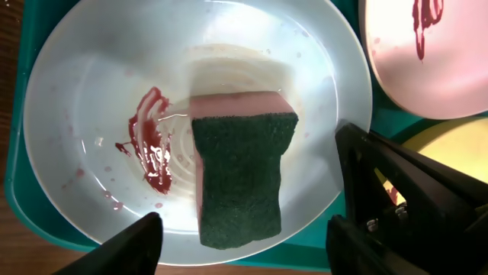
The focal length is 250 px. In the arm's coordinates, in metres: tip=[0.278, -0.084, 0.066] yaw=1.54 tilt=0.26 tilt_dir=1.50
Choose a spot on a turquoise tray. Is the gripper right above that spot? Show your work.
Turquoise tray: pixel (300, 254)
Spot straight below the gripper: (223, 167)
Gap right in the image ~ 0.073 m
Gap up in the image ~ -0.128 m
Image right, in the arm's axes = (cos(yaw), sin(yaw)) = (cos(1.54), sin(1.54)) = (0.031, 1.000)
Image up, in the arm's axes = (-sin(yaw), cos(yaw)) = (-1.000, 0.031)
Move = gap right * image right + gap up * image up = 0.073 * (0.031, 1.000) + (-0.128) * (-1.000, 0.031) = (0.130, 0.069) m
Target = tip + move = (0.278, -0.084) + (0.130, 0.069) = (0.408, -0.015) m
Length of the move = sqrt(0.130**2 + 0.069**2) = 0.147 m
Lined up (within 0.02 m)? 0.147 >= 0.02, so no
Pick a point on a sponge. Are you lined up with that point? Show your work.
Sponge: pixel (245, 121)
Spot straight below the gripper: (223, 167)
Gap right in the image ~ 0.011 m
Gap up in the image ~ 0.025 m
Image right, in the arm's axes = (cos(yaw), sin(yaw)) = (cos(1.54), sin(1.54)) = (0.031, 1.000)
Image up, in the arm's axes = (-sin(yaw), cos(yaw)) = (-1.000, 0.031)
Move = gap right * image right + gap up * image up = 0.011 * (0.031, 1.000) + 0.025 * (-1.000, 0.031) = (-0.025, 0.012) m
Target = tip + move = (0.278, -0.084) + (-0.025, 0.012) = (0.253, -0.072) m
Length of the move = sqrt((-0.025)**2 + 0.012**2) = 0.028 m
Lined up (within 0.02 m)? 0.028 >= 0.02, so no
